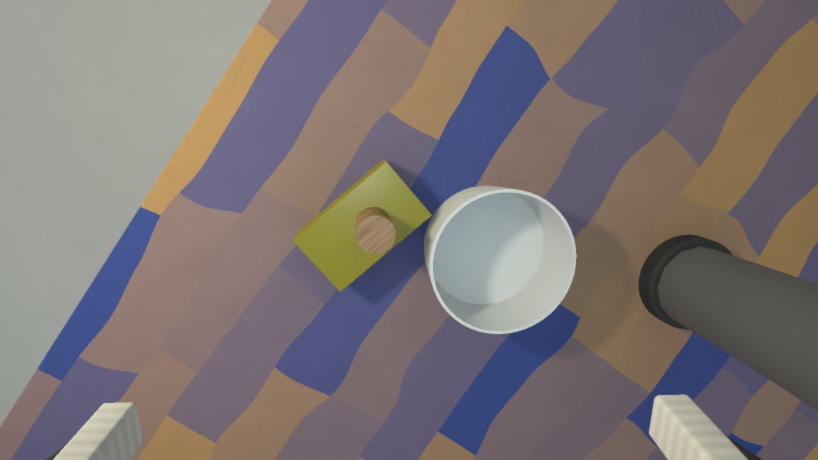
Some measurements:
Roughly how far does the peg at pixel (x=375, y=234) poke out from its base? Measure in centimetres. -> 4.1
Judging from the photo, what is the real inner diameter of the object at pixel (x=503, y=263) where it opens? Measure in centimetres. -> 11.6
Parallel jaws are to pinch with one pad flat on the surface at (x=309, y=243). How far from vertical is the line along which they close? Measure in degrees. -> 0
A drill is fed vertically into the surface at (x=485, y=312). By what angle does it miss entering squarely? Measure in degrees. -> 86
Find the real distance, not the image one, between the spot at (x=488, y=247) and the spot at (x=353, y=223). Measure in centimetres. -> 12.8
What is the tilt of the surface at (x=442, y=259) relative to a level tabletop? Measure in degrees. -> 0
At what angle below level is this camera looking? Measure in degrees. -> 76
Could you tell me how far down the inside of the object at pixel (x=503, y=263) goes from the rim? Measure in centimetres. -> 5.3
